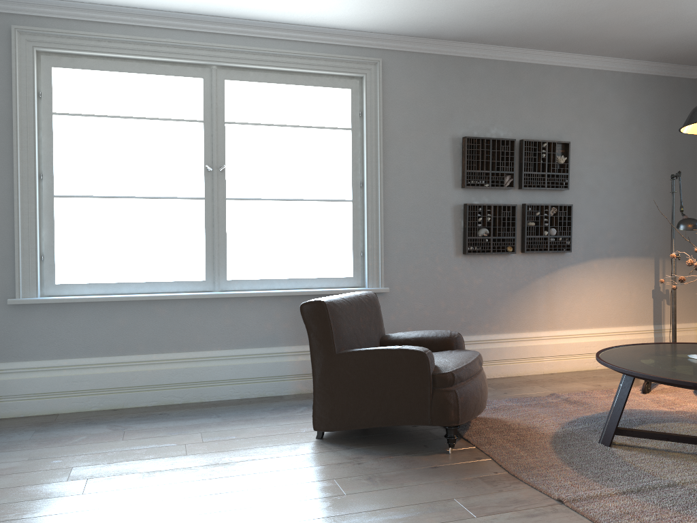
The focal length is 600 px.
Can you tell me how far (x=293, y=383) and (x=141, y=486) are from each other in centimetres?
183

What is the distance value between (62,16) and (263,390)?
292cm

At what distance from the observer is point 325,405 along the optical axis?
11.0 feet

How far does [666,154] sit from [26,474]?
220 inches

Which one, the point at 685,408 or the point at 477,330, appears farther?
the point at 477,330

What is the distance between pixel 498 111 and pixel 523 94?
0.96ft

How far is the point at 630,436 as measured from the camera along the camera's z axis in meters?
3.19

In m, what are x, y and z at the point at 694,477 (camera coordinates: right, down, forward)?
(1.57, 0.99, 2.73)

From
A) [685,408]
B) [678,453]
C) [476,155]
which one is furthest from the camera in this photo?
[476,155]

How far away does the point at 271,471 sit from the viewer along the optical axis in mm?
2921

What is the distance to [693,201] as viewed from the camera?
18.6 ft

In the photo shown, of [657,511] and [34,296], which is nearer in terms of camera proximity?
[657,511]

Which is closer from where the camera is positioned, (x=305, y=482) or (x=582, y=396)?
(x=305, y=482)

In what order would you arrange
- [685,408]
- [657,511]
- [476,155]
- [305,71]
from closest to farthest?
[657,511]
[685,408]
[305,71]
[476,155]

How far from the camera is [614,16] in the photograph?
4.37 m

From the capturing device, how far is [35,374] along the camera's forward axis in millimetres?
4003

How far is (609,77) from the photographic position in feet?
17.7

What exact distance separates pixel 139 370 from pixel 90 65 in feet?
6.98

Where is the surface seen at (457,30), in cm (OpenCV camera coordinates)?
(83, -173, 460)

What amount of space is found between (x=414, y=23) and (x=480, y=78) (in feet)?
2.82

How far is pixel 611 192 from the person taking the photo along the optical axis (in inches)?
213

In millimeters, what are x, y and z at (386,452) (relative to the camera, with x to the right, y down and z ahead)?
(199, 1027, 3180)

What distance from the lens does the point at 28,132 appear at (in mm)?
3990
